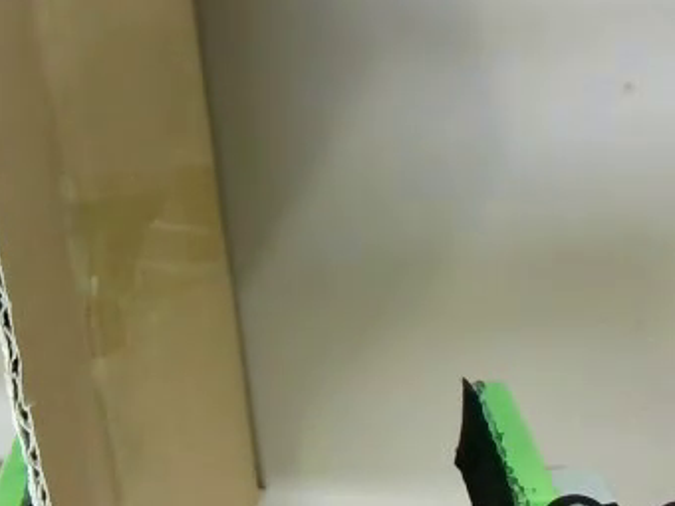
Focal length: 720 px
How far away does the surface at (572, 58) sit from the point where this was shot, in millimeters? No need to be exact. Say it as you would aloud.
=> two hundred forty-three millimetres
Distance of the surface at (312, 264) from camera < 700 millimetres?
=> yes
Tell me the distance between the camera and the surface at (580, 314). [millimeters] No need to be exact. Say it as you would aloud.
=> two hundred fifty-four millimetres
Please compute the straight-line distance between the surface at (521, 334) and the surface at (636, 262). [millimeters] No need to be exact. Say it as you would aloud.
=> fifty millimetres
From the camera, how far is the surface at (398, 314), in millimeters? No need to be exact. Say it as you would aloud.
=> two hundred eighty-one millimetres
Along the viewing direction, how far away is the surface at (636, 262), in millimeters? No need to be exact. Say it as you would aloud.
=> two hundred forty-four millimetres
